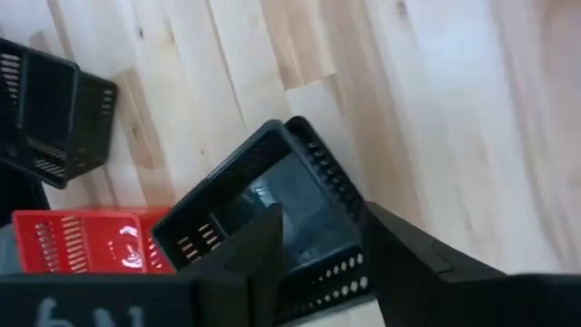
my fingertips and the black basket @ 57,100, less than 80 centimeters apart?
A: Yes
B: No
A
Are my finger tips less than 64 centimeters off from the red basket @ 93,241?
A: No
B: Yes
B
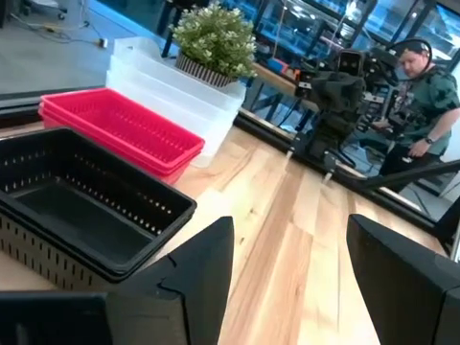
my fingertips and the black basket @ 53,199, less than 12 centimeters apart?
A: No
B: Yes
A
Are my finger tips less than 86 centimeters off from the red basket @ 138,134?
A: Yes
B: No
A
